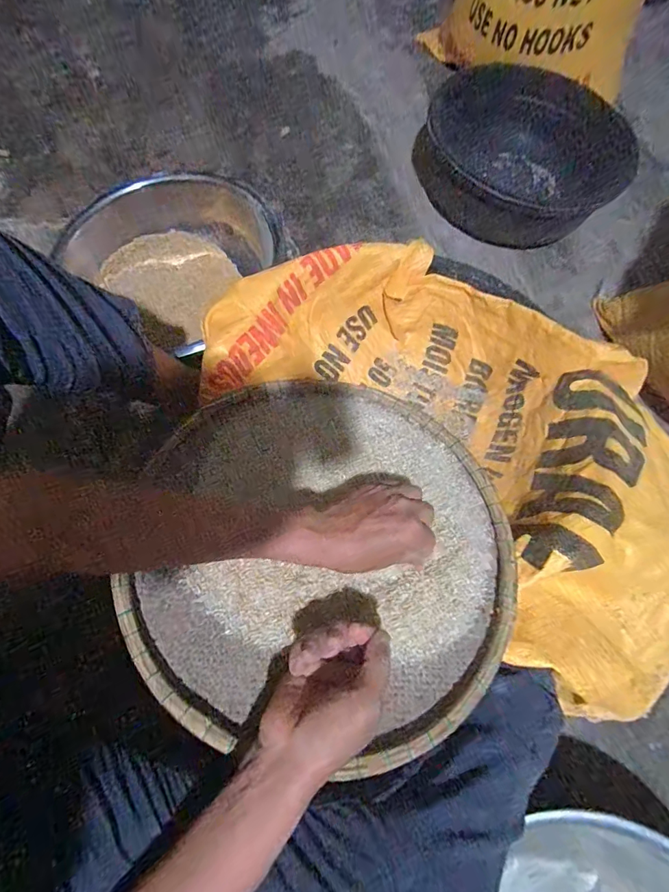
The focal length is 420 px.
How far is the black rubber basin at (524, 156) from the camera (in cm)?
85.2
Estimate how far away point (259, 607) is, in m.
0.404
